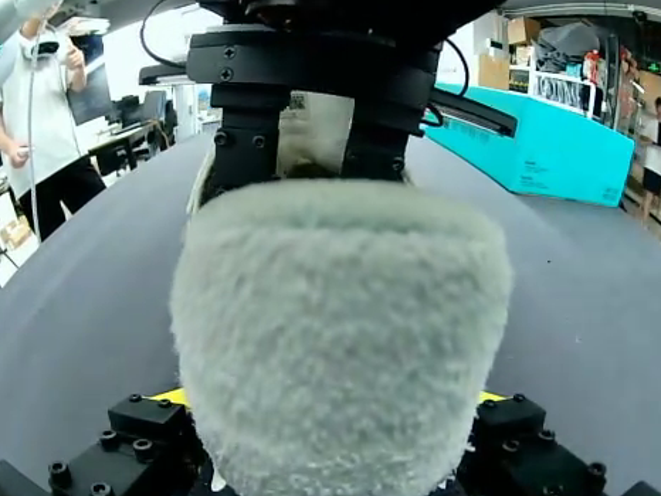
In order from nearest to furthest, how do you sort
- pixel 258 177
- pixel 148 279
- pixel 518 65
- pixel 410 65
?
pixel 410 65 < pixel 258 177 < pixel 148 279 < pixel 518 65

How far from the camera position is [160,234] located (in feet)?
0.878

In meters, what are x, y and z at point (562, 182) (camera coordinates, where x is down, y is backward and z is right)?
(-0.109, -0.345, 0.351)

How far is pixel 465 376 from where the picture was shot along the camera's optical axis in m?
0.048

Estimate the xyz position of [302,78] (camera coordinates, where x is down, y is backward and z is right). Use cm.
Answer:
(-5.2, -8.1, -0.8)

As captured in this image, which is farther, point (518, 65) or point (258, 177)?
point (518, 65)

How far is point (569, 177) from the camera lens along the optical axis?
1.119 ft

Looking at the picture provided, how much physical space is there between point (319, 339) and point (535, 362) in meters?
0.159

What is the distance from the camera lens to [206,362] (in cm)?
4.8

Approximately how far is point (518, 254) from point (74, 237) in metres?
0.503

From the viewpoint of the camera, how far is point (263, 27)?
7.3cm

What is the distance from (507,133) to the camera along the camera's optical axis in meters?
0.091

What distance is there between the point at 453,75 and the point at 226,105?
435.4cm

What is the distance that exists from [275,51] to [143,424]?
0.112 metres

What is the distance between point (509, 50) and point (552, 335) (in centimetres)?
532.3

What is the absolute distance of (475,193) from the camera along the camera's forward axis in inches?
13.69

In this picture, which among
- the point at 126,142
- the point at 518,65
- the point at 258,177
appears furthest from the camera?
the point at 518,65

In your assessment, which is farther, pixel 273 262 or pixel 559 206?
pixel 559 206

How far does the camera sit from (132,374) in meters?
0.130

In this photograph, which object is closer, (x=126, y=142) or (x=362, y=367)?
(x=362, y=367)

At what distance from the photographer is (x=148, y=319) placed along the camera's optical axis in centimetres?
16.8

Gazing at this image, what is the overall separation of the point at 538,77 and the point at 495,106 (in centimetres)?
378.9

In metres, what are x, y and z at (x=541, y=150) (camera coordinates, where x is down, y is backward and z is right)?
(-0.141, -0.322, 0.289)
